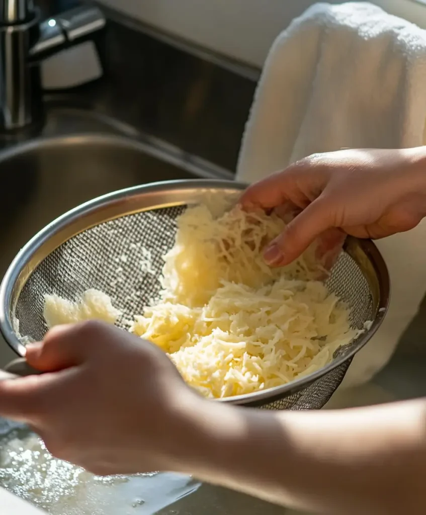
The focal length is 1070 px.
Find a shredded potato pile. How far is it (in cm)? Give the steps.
Pixel: (238, 309)
Opposite edges: (47, 298), (346, 342)
Apparent size = sqrt((346 - 47)^2 + (342 - 298)^2) = 302 px
Physical size: about 18.5 cm
Distance from the camera = focal length * physical size / apparent size = 1070 * 18.5 / 302 = 65.5 cm
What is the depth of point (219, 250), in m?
0.688
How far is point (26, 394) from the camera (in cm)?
49.6
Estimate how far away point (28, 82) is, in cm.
85.6
